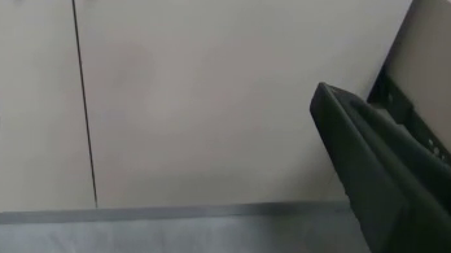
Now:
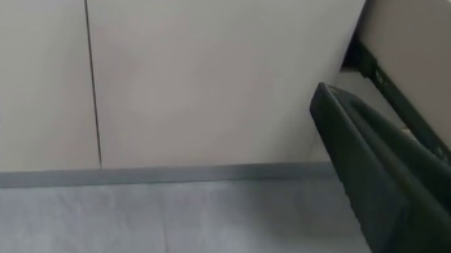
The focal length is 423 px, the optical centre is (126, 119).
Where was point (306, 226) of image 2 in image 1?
out of view
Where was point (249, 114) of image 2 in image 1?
[261, 152]
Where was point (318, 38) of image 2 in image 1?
[341, 72]
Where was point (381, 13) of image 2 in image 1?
[415, 47]
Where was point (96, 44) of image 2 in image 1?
[90, 81]
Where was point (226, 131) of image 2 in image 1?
[234, 169]
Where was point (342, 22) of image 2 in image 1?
[369, 56]
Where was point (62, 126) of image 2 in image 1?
[54, 166]
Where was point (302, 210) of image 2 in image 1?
[316, 250]
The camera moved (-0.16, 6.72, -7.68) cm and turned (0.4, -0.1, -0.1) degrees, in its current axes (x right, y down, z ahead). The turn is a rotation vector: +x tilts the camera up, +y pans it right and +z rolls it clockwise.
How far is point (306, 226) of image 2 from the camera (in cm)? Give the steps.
Match in image 1: out of view, so can't triangulate
Estimated depth ≈ 85.6 cm
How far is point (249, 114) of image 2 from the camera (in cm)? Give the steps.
Match in image 1: (261, 152)
Lens distortion: small
Corrected for the turn = (261, 152) rotated by (-0.4, 0.1, 0.1) degrees = (262, 155)
Shift in y = 155 - 114 = 41 px
Pixels from centre = 155 - 119 = 36 px
Depth = (focal length × move down - pixels from centre × move ahead) / shift = (423 × 6.72 - 36 × (-7.68)) / 41 = (2842.56 - (-276.48)) / 41 = 3119.04 / 41 = 76.1 cm
